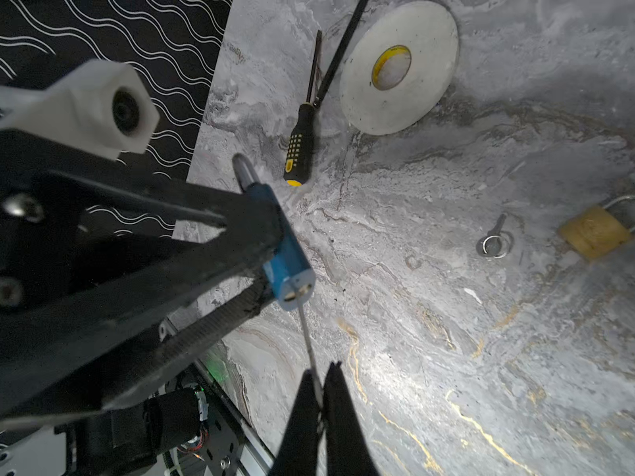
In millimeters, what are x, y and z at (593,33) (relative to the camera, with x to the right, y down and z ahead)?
(186, -129, 173)

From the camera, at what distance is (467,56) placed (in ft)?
0.727

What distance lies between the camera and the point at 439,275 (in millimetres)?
218

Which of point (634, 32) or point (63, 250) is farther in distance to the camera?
point (634, 32)

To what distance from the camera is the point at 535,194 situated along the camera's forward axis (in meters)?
0.184

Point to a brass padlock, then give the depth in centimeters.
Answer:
(595, 233), 15.6 centimeters

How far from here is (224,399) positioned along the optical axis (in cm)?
37.0

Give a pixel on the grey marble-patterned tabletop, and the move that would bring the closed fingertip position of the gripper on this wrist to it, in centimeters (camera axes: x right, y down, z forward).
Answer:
[490, 371], offset (12.3, 4.1, 9.4)

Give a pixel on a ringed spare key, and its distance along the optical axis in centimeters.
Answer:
[494,241], 19.6 centimeters

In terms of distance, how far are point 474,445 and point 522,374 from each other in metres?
0.060

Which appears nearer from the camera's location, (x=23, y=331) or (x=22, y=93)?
(x=23, y=331)

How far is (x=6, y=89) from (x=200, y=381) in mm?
385

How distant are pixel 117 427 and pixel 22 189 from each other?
0.326m

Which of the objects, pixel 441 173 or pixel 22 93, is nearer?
pixel 22 93

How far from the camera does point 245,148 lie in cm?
41.0

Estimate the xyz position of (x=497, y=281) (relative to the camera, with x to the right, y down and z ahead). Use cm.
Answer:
(13.2, 2.9, 19.3)

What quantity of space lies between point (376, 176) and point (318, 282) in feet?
0.404

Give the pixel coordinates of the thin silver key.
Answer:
[305,332]

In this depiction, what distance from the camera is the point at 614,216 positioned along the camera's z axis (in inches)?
6.22

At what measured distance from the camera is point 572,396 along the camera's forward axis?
0.535 ft

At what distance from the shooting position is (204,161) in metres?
0.485
